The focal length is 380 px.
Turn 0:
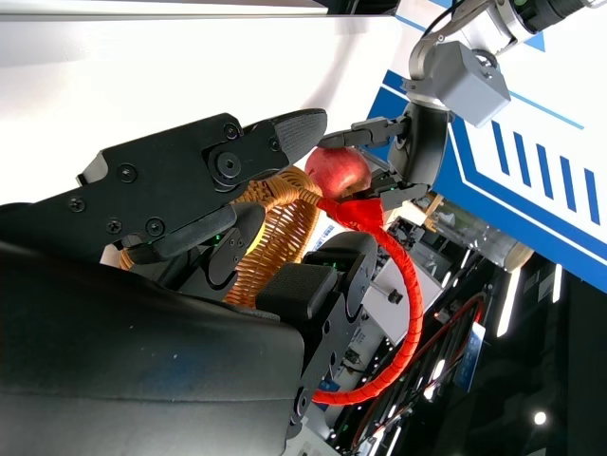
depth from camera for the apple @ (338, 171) 40.0 cm
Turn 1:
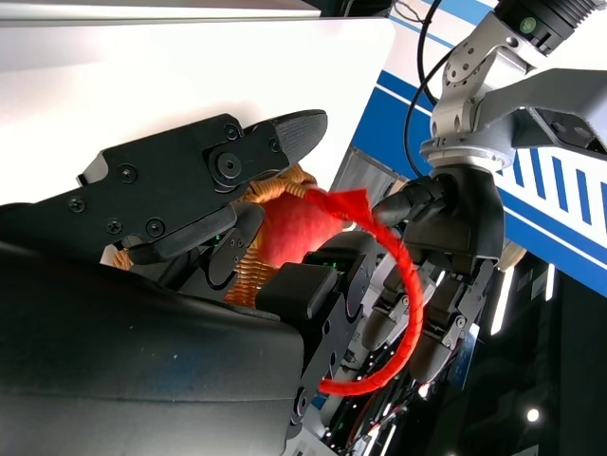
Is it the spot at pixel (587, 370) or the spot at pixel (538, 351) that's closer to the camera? The spot at pixel (587, 370)
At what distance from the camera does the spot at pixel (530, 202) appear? 99.3 cm
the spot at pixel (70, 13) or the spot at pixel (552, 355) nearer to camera The spot at pixel (70, 13)
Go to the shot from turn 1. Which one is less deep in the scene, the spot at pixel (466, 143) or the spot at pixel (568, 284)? The spot at pixel (466, 143)
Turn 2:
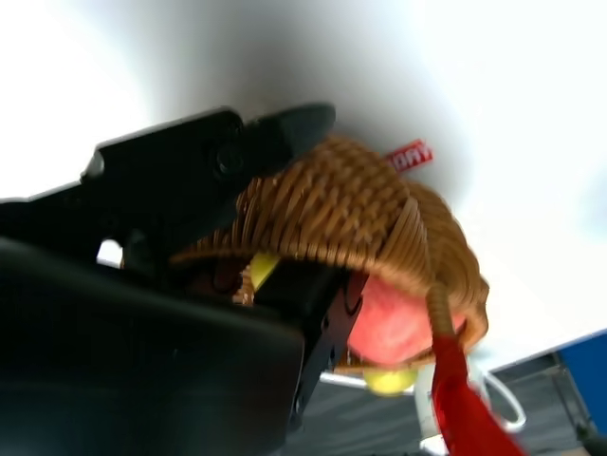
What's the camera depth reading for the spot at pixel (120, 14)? 17.0 cm
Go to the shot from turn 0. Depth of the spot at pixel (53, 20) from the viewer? 16.8 cm
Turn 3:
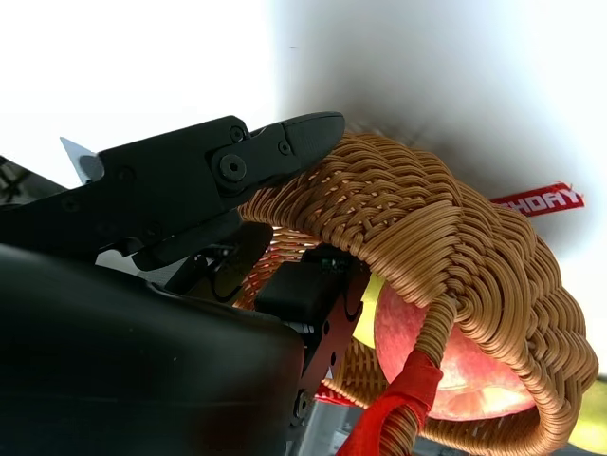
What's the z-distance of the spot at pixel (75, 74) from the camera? 25.6 cm
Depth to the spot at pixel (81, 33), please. 22.0 cm
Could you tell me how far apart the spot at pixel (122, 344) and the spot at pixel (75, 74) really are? 26.5 cm
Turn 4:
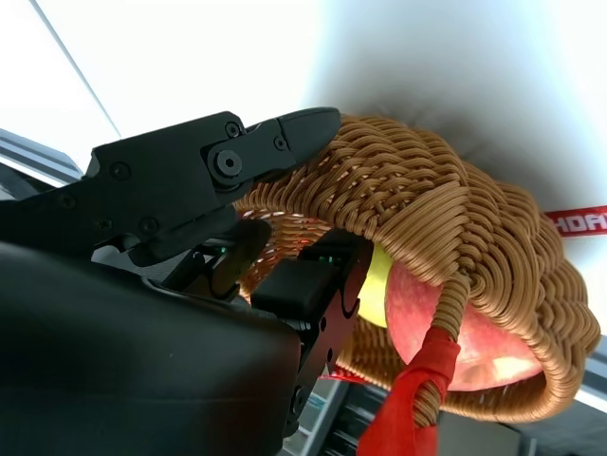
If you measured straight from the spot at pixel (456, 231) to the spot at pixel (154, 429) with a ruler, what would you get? 10.7 cm
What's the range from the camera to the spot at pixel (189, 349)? 6.4 cm
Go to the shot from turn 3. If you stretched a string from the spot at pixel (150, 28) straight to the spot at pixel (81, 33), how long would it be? 5.5 cm
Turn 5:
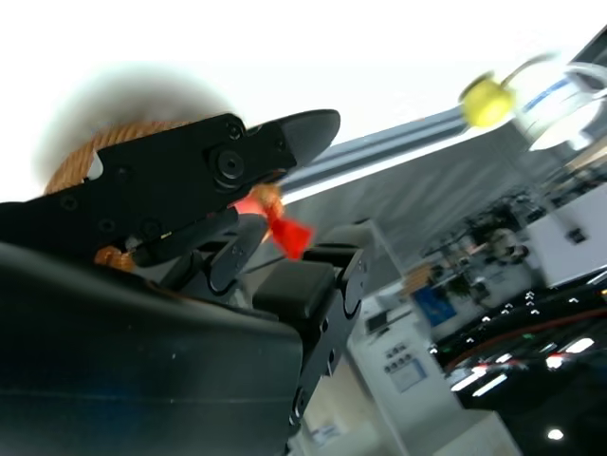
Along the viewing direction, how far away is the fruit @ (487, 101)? 49.1 cm
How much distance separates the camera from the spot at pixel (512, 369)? 437.4 cm
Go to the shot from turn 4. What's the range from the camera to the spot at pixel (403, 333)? 17.5 cm
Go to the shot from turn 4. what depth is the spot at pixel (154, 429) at 6.3 cm
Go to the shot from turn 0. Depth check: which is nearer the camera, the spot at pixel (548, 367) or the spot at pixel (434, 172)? The spot at pixel (434, 172)
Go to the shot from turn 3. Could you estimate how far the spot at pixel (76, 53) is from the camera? 23.6 cm
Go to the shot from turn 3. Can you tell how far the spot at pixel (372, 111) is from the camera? 19.5 cm
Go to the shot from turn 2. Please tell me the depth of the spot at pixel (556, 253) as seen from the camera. 35.6 cm
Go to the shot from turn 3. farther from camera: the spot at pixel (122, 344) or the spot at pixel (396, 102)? The spot at pixel (396, 102)
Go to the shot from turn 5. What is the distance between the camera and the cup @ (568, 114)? 48.4 cm
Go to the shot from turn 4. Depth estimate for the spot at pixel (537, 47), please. 14.7 cm
